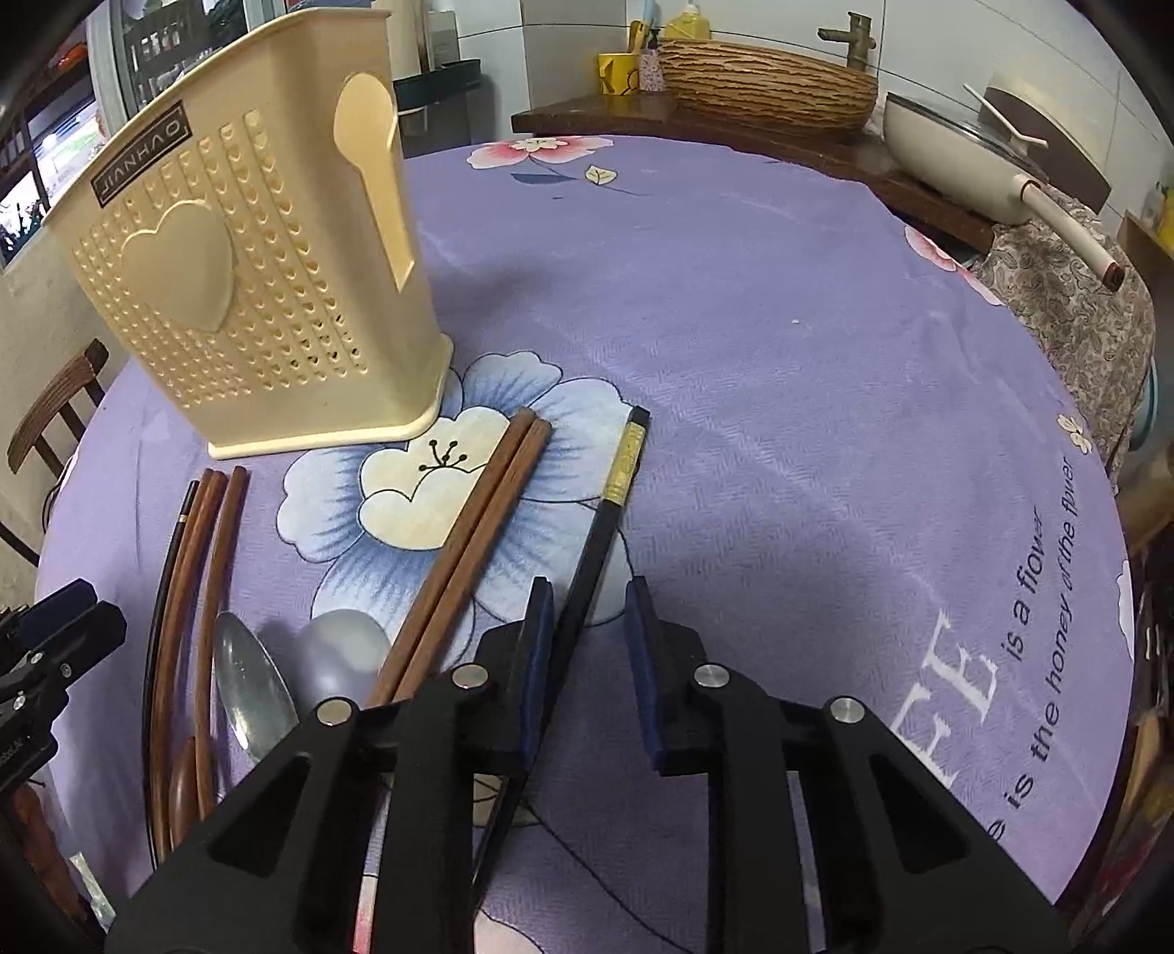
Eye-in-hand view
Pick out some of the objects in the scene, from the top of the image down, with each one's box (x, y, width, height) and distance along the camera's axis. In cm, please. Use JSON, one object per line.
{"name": "black chopstick", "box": [470, 407, 180, 510], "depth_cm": 13.3}
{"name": "brown wooden chopstick", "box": [393, 418, 160, 284], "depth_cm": 12.6}
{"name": "metal spoon", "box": [285, 608, 106, 110], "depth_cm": 12.1}
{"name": "metal spoon", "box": [214, 611, 84, 152], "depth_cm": 9.4}

